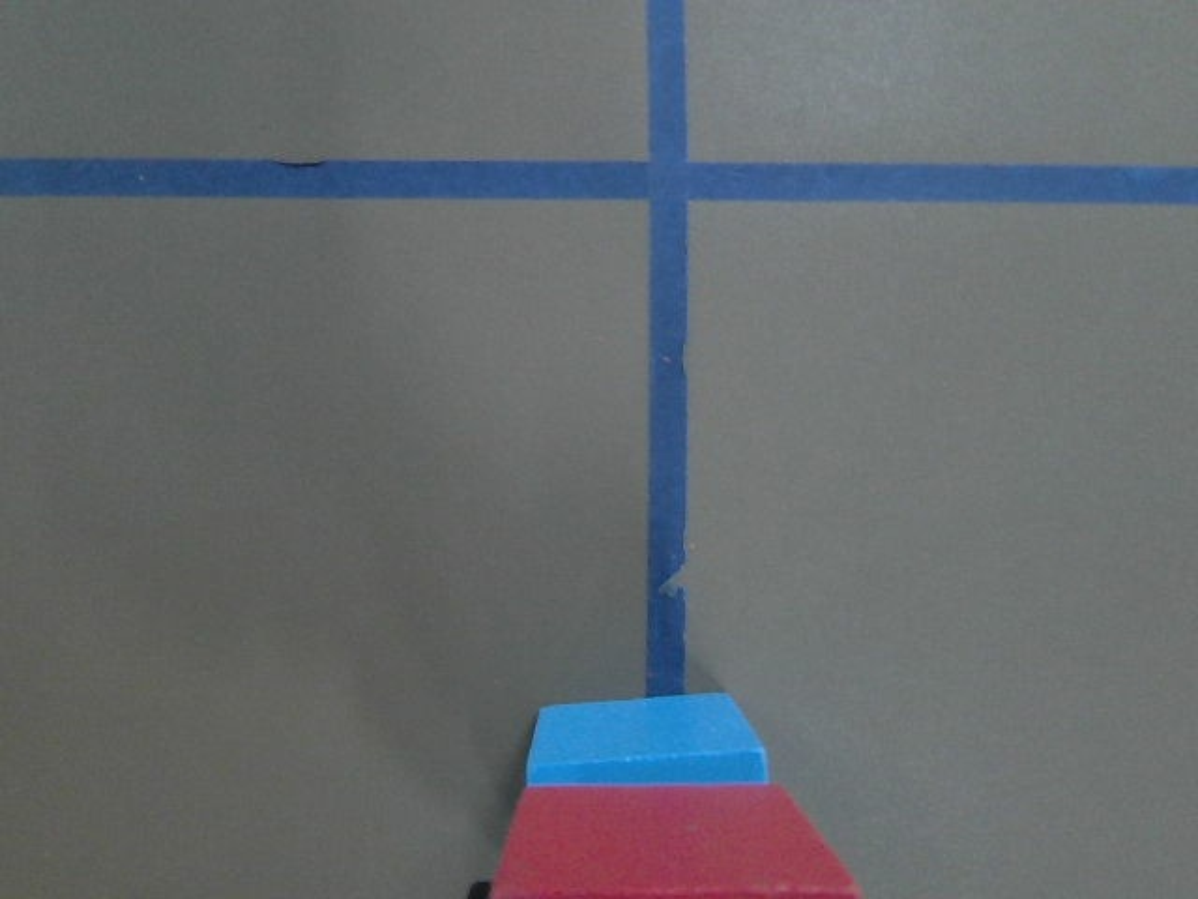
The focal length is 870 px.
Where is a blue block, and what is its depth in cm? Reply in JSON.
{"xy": [697, 738], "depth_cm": 18.4}
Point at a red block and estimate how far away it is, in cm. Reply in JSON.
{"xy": [721, 841], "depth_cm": 13.8}
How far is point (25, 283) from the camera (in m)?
0.222
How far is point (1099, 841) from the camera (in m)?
0.222
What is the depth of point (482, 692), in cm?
22.0
